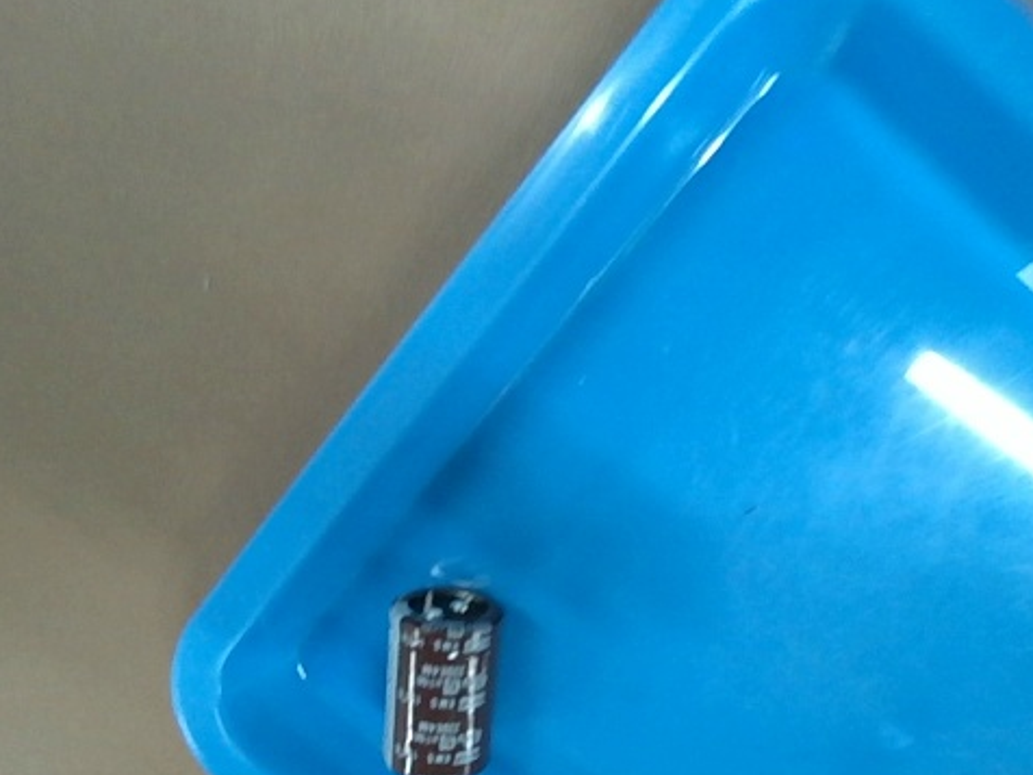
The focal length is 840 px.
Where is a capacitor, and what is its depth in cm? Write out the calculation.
Location: (443, 632)
Opposite edges: (388, 680), (492, 690)
Apparent size = sqrt((492 - 388)^2 + (690 - 680)^2) = 104 px
Actual size ≈ 2.7 cm
Distance from the camera = focal length * actual size / apparent size = 840 * 2.7 / 104 = 21.8 cm
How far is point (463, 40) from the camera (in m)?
0.205
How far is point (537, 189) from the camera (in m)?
0.180
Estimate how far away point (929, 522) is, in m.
0.214
